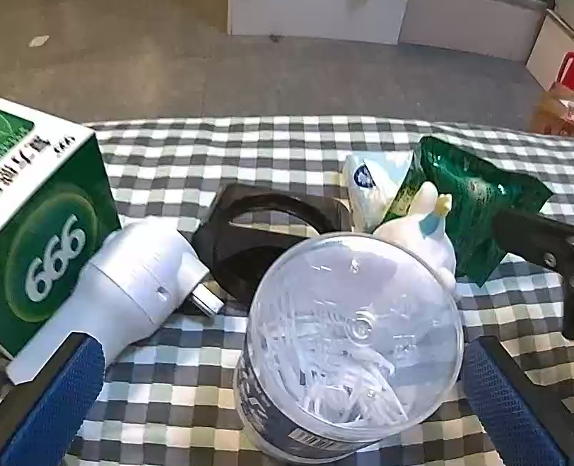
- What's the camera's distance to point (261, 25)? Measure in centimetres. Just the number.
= 133.8
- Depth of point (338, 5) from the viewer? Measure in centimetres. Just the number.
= 128.7
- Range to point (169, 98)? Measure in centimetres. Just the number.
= 111.7
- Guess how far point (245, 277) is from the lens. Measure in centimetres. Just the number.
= 19.9
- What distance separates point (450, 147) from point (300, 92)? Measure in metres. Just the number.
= 1.048
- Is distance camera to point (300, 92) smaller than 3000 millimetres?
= Yes.
